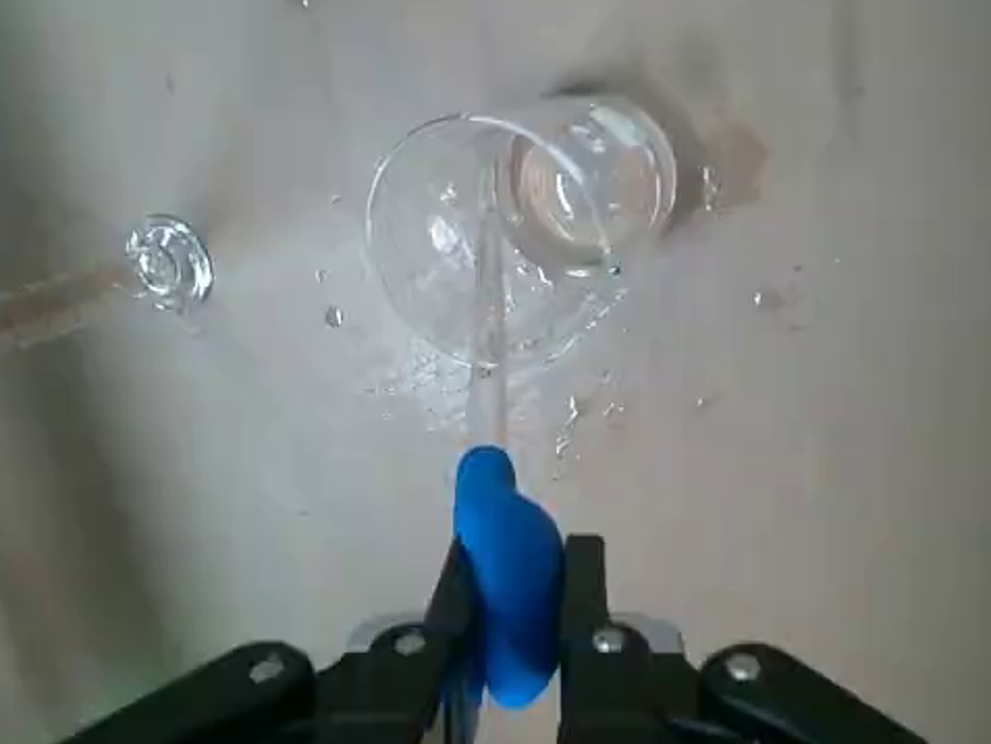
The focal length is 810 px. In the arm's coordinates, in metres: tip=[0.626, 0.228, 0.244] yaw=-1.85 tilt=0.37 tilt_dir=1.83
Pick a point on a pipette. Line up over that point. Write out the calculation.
Pipette: at (499, 506)
Where the gripper would land: (726, 258)
Error right in the image ≈ 0.000 m
Error up in the image ≈ 0.022 m, ignoring height (the point only appears below the landing spot because of the viewpoint)
Image right, in the arm's axes = (cos(yaw), sin(yaw)) = (cos(-1.85), sin(-1.85)) = (-0.276, -0.961)
Image up, in the arm's axes = (-sin(yaw), cos(yaw)) = (0.961, -0.276)
Move = error right × image right + error up × image up = 0.000 × (-0.276, -0.961) + 0.022 × (0.961, -0.276) = (0.021, -0.006) m
Target = tip + move = (0.626, 0.228) + (0.021, -0.006) = (0.647, 0.222) m
Distance to move = √(0.021² + (-0.006)²) = 0.022 m
Lined up already (within 0.02 m)? 0.022 ≥ 0.02, so no
